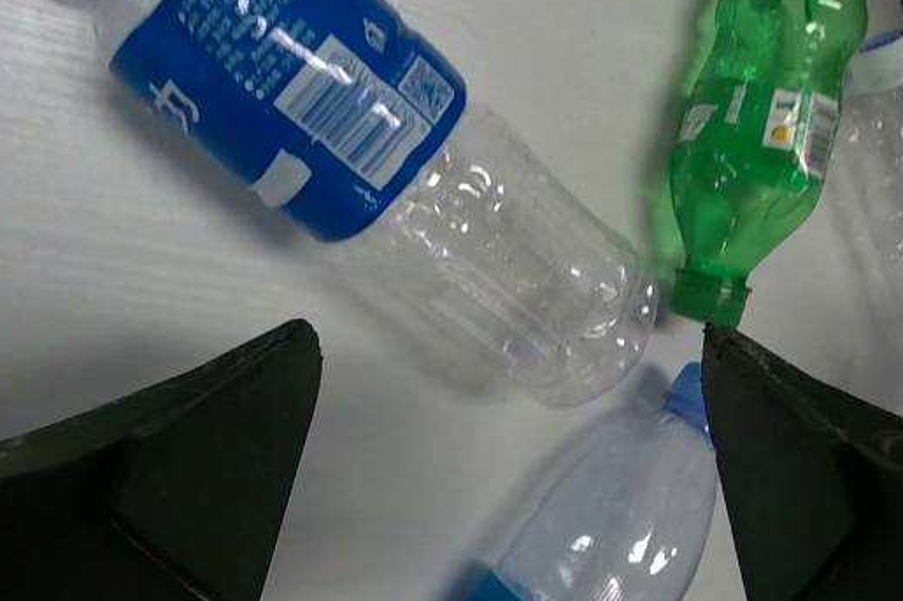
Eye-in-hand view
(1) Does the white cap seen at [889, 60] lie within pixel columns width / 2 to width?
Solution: Yes.
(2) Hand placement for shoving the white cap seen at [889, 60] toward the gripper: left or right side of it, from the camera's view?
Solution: Right.
